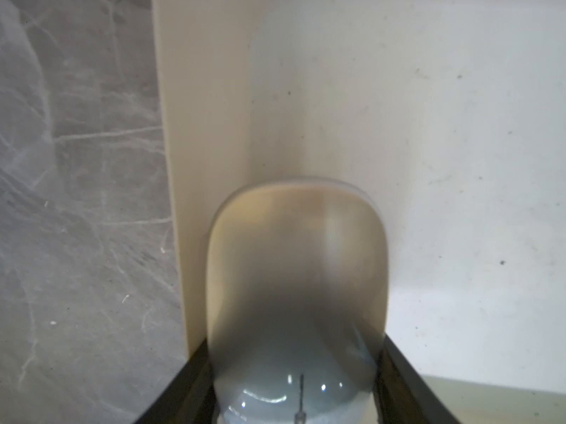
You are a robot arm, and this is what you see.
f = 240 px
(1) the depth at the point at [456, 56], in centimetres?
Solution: About 7.4 cm.
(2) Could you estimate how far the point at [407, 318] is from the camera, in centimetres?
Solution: About 10.9 cm.
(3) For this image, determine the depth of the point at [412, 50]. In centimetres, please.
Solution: About 7.5 cm.
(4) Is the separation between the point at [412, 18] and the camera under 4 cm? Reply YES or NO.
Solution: NO.
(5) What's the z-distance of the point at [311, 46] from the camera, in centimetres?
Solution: About 8.0 cm.
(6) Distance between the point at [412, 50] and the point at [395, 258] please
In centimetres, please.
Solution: About 7.3 cm.
